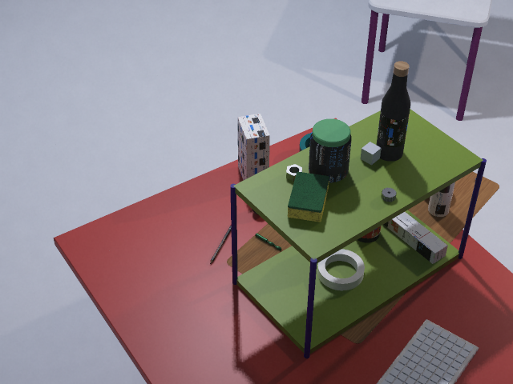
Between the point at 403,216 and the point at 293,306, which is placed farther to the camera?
the point at 403,216

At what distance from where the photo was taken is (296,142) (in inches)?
95.62

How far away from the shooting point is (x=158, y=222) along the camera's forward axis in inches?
86.75

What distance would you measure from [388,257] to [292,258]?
9.04 inches

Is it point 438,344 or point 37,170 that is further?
point 37,170

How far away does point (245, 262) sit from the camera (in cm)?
210.9

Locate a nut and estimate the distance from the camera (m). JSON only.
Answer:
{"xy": [292, 170], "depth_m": 1.872}

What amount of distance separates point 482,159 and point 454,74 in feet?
6.125

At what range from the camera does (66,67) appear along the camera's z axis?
3.721 metres

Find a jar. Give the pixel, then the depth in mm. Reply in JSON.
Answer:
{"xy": [330, 149], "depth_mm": 1784}

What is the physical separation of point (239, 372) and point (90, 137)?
1733mm

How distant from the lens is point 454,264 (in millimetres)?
2106

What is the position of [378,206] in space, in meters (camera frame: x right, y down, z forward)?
(0.250, 0.030, 1.802)

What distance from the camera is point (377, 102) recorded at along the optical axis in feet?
11.672

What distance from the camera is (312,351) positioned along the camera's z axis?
191.5cm

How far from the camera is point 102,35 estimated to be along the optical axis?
3896 mm

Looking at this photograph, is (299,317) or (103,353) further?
(103,353)

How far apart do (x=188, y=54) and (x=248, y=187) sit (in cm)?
205.4

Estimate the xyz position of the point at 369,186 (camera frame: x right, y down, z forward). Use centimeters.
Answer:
(23.6, -1.1, 184.5)
